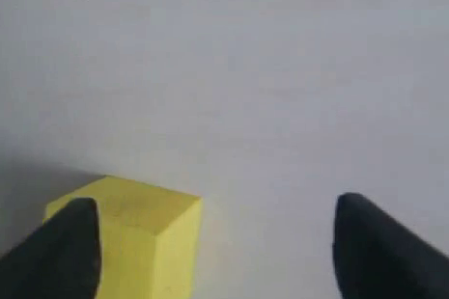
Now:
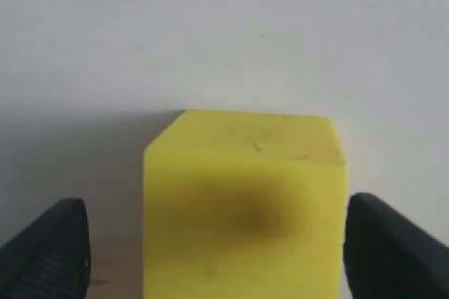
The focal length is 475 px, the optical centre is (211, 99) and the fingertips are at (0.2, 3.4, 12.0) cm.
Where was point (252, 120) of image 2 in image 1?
[142, 191]
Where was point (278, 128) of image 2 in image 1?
[150, 200]
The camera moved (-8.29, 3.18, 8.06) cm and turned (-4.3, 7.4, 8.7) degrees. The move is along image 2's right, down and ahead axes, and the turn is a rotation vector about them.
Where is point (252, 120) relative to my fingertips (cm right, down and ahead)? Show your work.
Same point in image 1: (142, 191)
Lens distortion: small
Corrected for the turn = (142, 191) rotated by (4.3, -7.4, -8.7) degrees = (92, 171)
Shift in x = 92 − 252 = -160 px
Pixels from centre = 92 − 211 = -119 px
Depth = (focal length × move right − pixels from centre × move ahead) ÷ shift = (475 × (-8.29) − (-119) × 8.06) ÷ (-160) = (-3937.75 − (-959.14)) ÷ (-160) = -2978.61 ÷ (-160) = 18.6 cm
Right of the camera = (x − centre x) × depth ÷ focal length = (252 − 211) × 18.6 ÷ 475 = 1.6 cm
Down from the camera = (y − centre y) × depth ÷ focal length = (120 − 99) × 18.6 ÷ 475 = 0.8 cm
From the fingertips = (right, down, depth) − fingertips = (1.6, 0.8, 18.6) − (0.2, 3.4, 12.0) = (1.4, -2.6, 6.6) cm
Between the fingers? no
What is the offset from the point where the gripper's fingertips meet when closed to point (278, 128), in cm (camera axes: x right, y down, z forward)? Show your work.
Same point in image 1: (150, 200)
Lens distortion: small
Corrected for the turn = (150, 200) rotated by (4.3, -7.4, -8.7) degrees = (101, 178)
Shift in x = 101 − 278 = -177 px
Pixels from centre = 101 − 211 = -110 px
Depth = (focal length × move right − pixels from centre × move ahead) ÷ shift = (475 × (-8.29) − (-110) × 8.06) ÷ (-177) = (-3937.75 − (-886.6)) ÷ (-177) = -3051.15 ÷ (-177) = 17.2 cm
Right of the camera = (x − centre x) × depth ÷ focal length = (278 − 211) × 17.2 ÷ 475 = 2.4 cm
Down from the camera = (y − centre y) × depth ÷ focal length = (128 − 99) × 17.2 ÷ 475 = 1.1 cm
From the fingertips = (right, down, depth) − fingertips = (2.4, 1.1, 17.2) − (0.2, 3.4, 12.0) = (2.2, -2.3, 5.2) cm
Between the fingers? no
